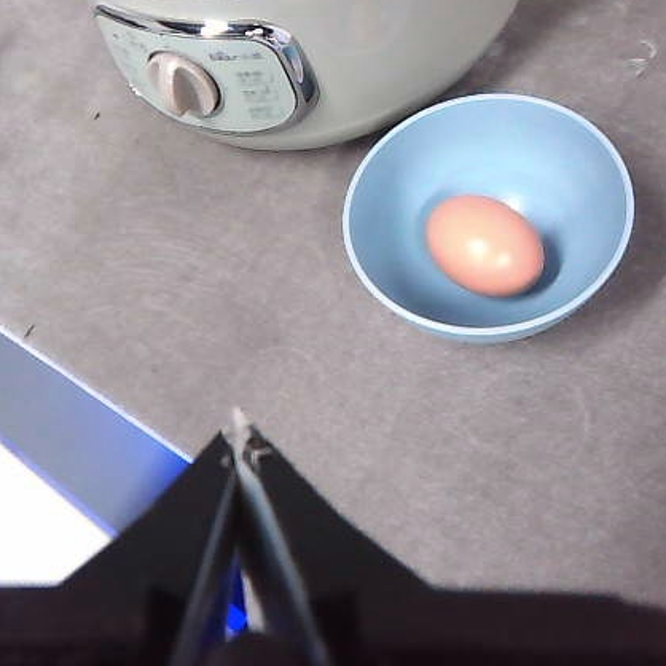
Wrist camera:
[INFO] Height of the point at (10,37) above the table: 0 inches
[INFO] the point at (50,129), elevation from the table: 0 inches
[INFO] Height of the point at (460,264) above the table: 1 inch
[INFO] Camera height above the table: 14 inches
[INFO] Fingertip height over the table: 9 inches
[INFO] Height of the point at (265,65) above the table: 4 inches
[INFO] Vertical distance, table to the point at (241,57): 4 inches
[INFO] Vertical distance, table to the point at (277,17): 5 inches
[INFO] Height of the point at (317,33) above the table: 4 inches
